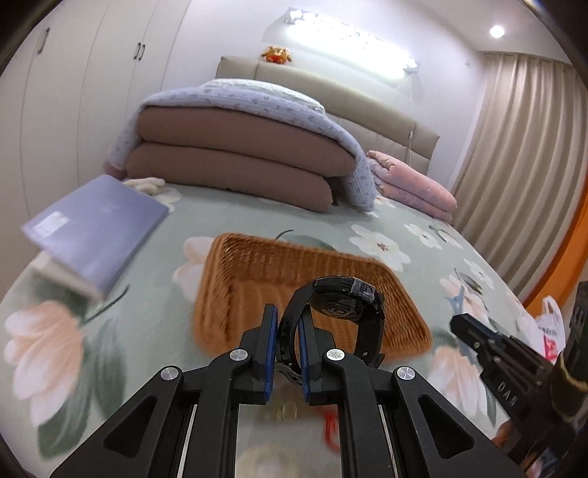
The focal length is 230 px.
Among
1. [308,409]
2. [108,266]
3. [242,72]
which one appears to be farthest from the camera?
[242,72]

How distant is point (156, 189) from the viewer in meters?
0.434

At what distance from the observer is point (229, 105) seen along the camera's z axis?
0.477m

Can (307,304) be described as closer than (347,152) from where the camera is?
Yes

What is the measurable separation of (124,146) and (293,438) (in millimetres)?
749

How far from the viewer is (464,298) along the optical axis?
502mm

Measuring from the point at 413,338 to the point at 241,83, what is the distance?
3.981ft

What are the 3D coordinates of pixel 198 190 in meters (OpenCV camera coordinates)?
(-0.241, -0.162, 0.555)

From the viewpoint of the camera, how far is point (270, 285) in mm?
334

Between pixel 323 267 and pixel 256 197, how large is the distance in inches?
13.72

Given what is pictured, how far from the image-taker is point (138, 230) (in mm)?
326

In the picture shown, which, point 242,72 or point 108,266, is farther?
point 242,72

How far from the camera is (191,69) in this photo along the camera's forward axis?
1.253m

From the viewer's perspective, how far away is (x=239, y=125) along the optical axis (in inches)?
19.97

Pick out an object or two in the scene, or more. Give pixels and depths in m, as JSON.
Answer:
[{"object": "floral bedspread", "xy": [404, 228], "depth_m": 0.821}, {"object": "blue book", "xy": [99, 228], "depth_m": 0.264}, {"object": "wicker basket", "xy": [257, 272], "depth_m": 0.331}, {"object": "pink blanket", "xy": [408, 184], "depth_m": 1.155}]

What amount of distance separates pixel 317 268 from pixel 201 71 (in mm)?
1883

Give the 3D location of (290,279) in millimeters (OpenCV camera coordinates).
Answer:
(1, 42, 344)

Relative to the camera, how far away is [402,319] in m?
0.298
